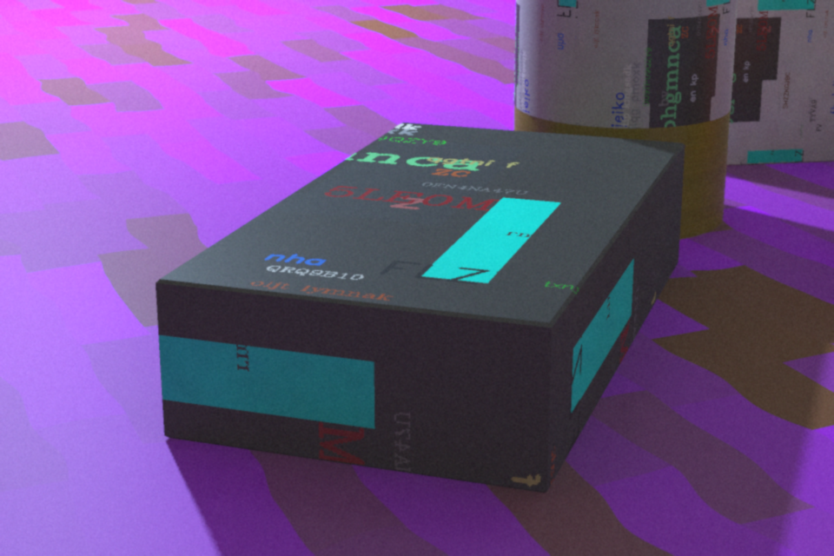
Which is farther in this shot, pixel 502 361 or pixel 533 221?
pixel 533 221

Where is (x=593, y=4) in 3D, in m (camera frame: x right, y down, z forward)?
(0.058, -0.089, 0.502)

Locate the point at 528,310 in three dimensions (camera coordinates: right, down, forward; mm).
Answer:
(25, 7, 340)

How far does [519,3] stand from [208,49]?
0.38 m

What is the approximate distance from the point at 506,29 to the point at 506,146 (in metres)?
0.47

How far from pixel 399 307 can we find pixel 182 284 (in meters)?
0.05

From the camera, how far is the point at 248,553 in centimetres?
32.0

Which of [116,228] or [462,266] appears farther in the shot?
[116,228]

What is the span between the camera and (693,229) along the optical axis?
1.742 ft

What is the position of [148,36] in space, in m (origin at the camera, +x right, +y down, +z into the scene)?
(-0.161, -0.144, 0.921)

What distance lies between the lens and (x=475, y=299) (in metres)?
0.35

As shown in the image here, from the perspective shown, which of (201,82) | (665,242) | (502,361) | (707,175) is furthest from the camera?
(201,82)

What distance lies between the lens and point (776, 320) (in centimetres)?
45.3

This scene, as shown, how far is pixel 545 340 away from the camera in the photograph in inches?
13.14

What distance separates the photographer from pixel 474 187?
0.44 metres

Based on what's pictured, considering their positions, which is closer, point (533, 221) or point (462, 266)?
point (462, 266)

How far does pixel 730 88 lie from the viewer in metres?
0.53

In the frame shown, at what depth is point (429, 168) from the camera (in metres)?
0.46

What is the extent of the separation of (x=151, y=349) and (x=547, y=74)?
0.17 m

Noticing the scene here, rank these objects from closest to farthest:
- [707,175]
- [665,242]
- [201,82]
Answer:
1. [665,242]
2. [707,175]
3. [201,82]

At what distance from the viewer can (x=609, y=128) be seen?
1.683 ft

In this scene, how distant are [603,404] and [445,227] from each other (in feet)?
0.20

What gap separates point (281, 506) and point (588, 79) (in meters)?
0.22
